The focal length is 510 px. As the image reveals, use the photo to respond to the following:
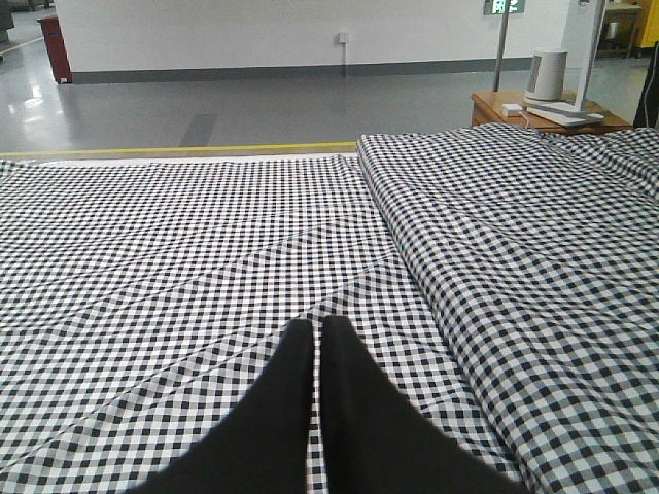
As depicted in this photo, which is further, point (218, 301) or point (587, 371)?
point (218, 301)

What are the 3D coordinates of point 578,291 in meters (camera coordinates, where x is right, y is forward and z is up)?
(0.375, 0.736, -0.093)

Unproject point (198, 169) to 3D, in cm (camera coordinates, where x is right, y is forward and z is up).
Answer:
(-33.9, 144.1, 16.3)

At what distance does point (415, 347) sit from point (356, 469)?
2.421 feet

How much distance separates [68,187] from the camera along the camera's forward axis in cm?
134.7

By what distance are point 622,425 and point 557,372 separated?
85 millimetres

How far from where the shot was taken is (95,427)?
651 millimetres

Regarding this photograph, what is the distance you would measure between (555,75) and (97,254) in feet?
5.482

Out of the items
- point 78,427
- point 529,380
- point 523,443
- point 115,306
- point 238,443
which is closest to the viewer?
point 238,443

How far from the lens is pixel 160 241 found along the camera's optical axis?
1078 mm

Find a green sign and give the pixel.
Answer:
(505, 5)

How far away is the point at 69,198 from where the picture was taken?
128.6 cm

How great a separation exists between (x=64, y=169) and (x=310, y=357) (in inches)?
61.14

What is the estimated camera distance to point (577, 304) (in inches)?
28.12

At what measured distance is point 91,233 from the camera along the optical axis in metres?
1.121

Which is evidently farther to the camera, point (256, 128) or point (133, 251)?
point (256, 128)

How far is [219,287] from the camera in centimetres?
92.2

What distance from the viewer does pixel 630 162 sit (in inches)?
48.34
